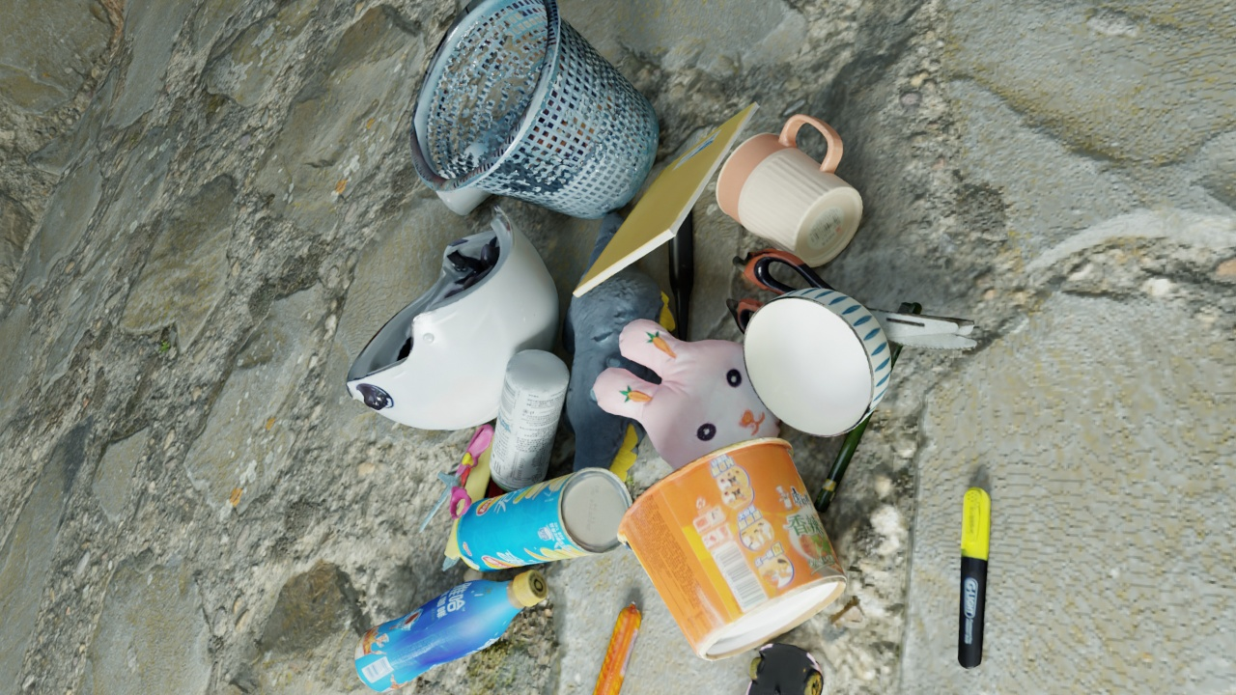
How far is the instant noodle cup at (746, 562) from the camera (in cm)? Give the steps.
Endpoints: (618, 538), (791, 446)
Real size ≈ 14.6 cm
Size in pixels = √((791 - 618)² + (538 - 446)²) = 196 px
Focal length ≈ 890 px
Depth = focal length × real size / size in pixels = 890 × 14.6 / 196 = 66.3 cm
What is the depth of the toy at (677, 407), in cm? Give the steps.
Endpoints: (595, 399), (760, 399)
Real size ≈ 14.0 cm
Size in pixels = 760 - 595 = 165 px
Depth = focal length × real size / size in pixels = 890 × 14.0 / 165 = 75.5 cm
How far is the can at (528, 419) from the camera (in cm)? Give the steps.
Endpoints: (542, 350), (514, 490)
Real size ≈ 13.6 cm
Size in pixels = √((542 - 514)² + (490 - 350)²) = 143 px
Depth = focal length × real size / size in pixels = 890 × 13.6 / 143 = 84.6 cm
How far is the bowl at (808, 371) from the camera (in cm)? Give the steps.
Endpoints: (819, 288), (819, 437)
Real size ≈ 11.7 cm
Size in pixels = 437 - 288 = 149 px
Depth = focal length × real size / size in pixels = 890 × 11.7 / 149 = 69.9 cm
